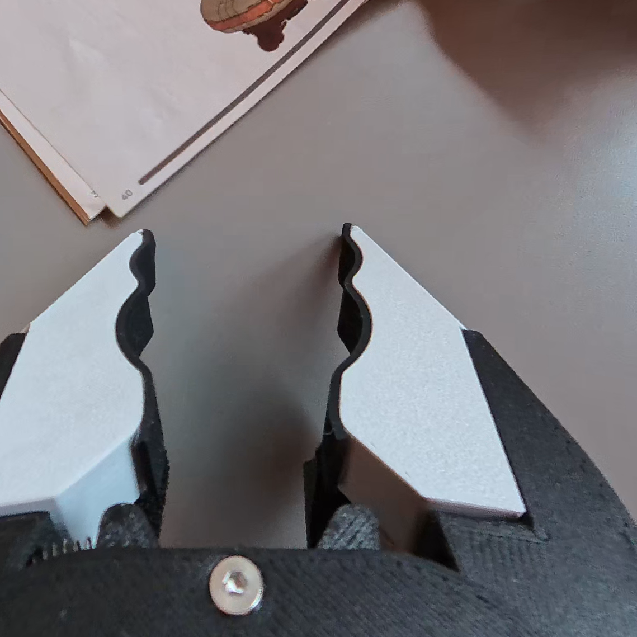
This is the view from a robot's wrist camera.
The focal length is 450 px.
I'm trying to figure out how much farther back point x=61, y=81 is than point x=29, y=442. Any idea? 7.9 cm
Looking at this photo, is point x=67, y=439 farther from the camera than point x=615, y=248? no
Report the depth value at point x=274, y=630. 5.0 cm
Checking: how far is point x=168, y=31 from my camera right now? 15.2 cm
